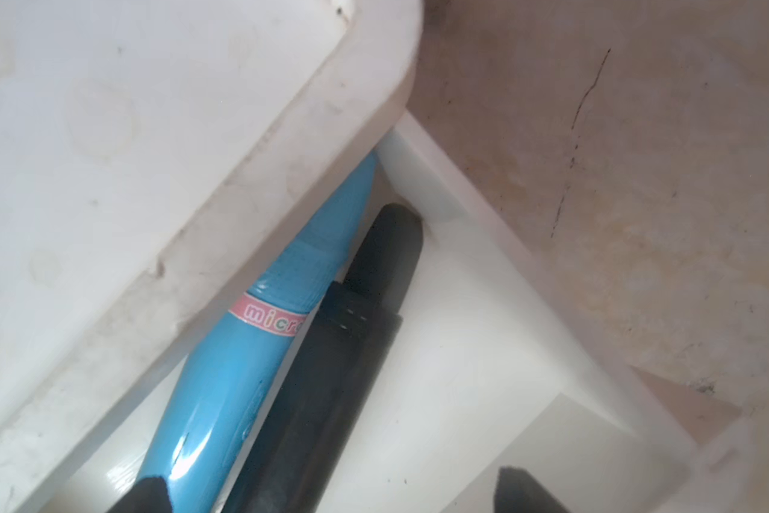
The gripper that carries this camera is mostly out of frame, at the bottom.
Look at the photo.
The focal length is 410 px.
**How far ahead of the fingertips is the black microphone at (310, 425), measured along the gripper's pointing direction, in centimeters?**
That'd be 5.0 cm.

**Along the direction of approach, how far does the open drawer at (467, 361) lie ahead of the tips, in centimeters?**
Roughly 7.7 cm ahead of the tips.

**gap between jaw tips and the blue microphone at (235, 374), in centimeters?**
About 6.2 cm straight-line.

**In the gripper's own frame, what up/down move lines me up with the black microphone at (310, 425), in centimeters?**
You'd move 2.5 cm down.

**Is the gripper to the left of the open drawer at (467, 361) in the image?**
yes

